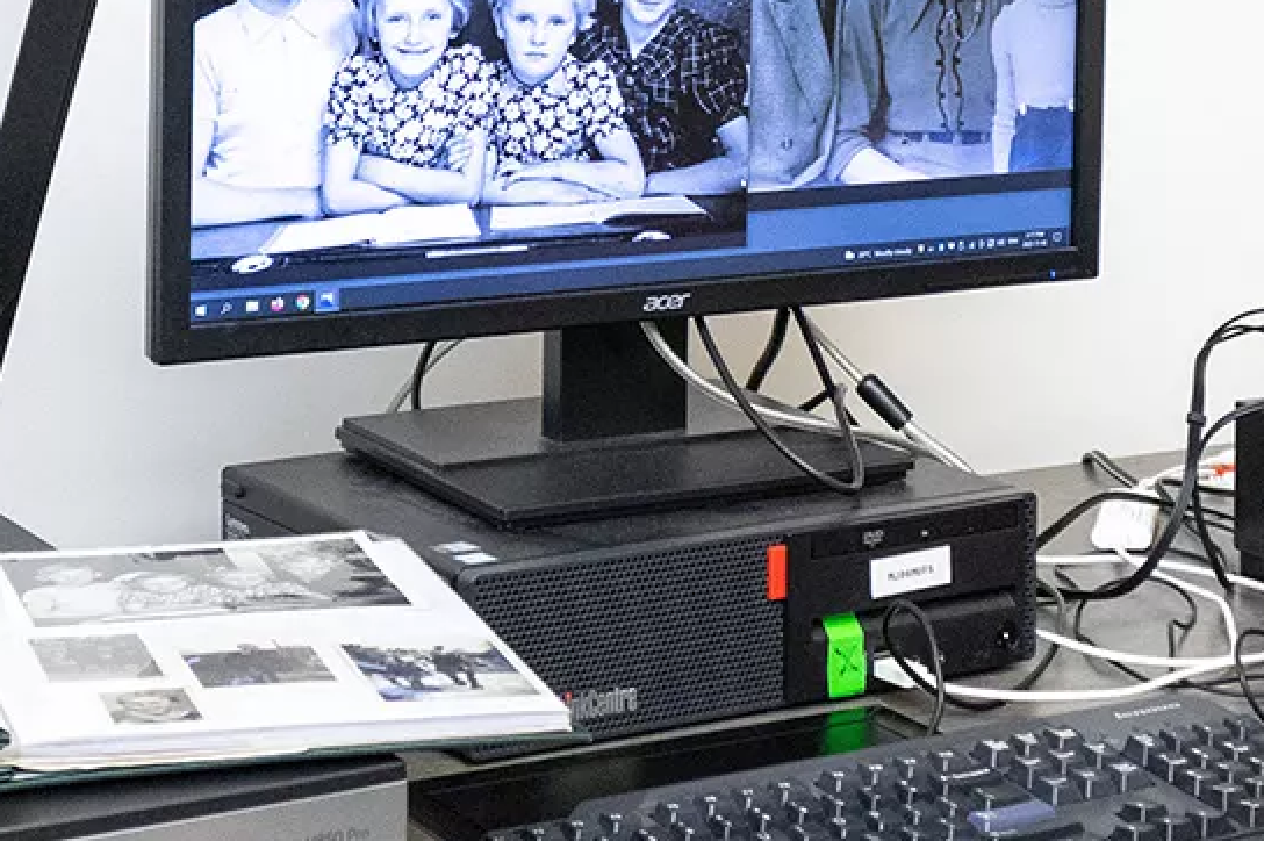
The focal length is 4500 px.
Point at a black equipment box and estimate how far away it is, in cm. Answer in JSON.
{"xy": [698, 581], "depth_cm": 210.9}
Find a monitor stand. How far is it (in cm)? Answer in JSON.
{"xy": [600, 442], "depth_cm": 222.8}
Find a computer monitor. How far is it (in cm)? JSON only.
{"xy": [614, 31], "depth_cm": 217.2}
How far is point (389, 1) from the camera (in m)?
2.109
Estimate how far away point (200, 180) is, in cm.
208.3
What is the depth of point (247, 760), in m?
1.804
